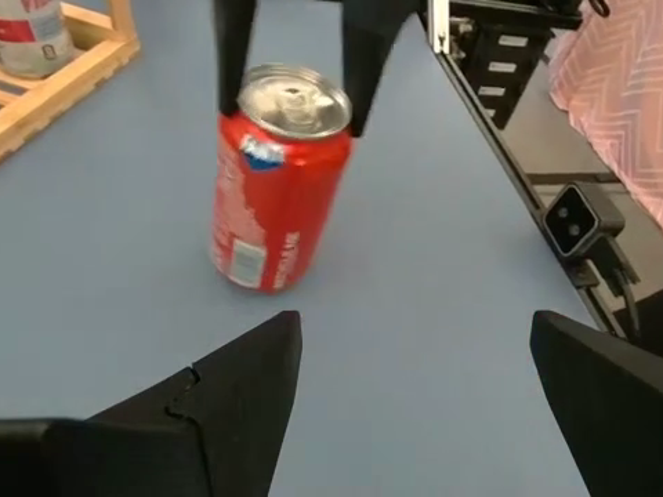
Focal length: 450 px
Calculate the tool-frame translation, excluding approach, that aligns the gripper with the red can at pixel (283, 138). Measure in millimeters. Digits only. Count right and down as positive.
-51, -36

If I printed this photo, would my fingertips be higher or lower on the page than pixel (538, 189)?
lower

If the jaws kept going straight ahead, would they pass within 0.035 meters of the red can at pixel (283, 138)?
no

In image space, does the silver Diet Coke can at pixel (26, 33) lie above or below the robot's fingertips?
above

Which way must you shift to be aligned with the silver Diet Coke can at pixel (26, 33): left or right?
left

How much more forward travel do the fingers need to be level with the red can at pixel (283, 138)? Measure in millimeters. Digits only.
104

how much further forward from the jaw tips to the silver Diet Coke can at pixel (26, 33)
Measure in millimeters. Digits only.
259

